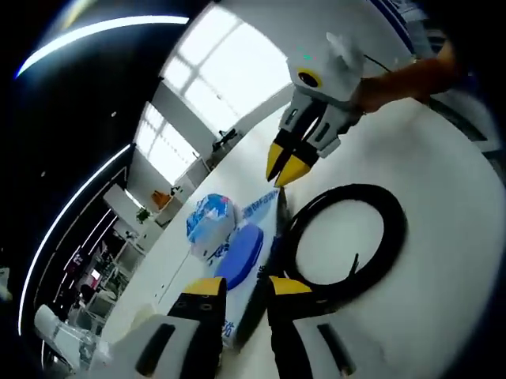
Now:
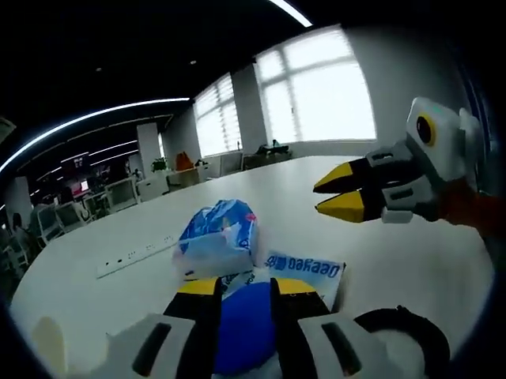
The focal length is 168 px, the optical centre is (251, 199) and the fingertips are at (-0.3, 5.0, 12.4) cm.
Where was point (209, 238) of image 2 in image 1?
[202, 223]
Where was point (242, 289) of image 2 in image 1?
[236, 237]
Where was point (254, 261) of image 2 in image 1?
[236, 220]
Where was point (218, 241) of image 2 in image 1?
[207, 221]
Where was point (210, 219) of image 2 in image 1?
[197, 214]
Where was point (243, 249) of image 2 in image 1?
[223, 217]
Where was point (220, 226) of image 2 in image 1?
[204, 213]
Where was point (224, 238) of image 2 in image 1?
[209, 218]
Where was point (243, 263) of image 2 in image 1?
[228, 225]
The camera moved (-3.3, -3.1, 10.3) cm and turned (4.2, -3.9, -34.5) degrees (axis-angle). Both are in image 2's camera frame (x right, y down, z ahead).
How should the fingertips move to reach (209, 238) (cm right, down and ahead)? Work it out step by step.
In image 1: (202, 223)
Lens distortion: small
With the camera's turn undone = (202, 223) rotated by (-4.2, 3.9, 34.5) degrees = (205, 206)
Shift in y = 206 - 238 = -32 px
Pixels from centre = 206 - 199 = 7 px
Depth = (focal length * move down - pixels from centre * move ahead) / shift = (168 * (-3.1) - 7 * 10.3) / (-32) = (-520.8 - 72.1) / (-32) = -592.9 / (-32) = 18.5 cm
Right of the camera ~ -4.7 cm
Down from the camera ~ 4.5 cm
From the fingertips = (right, down, depth) - fingertips = (-4.7, 4.5, 18.5) - (-0.3, 5.0, 12.4) = (-4.4, -0.5, 6.1) cm
Between the fingers? no
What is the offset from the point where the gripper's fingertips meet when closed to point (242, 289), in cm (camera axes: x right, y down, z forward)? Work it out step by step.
In image 1: (236, 237)
Lens distortion: too large to triangulate
Depth ~ 14.5 cm
Right of the camera ~ -0.8 cm
Down from the camera ~ 8.6 cm
From the fingertips = (right, down, depth) - fingertips = (-0.8, 8.6, 14.5) - (-0.3, 5.0, 12.4) = (-0.5, 3.6, 2.1) cm
Between the fingers? no
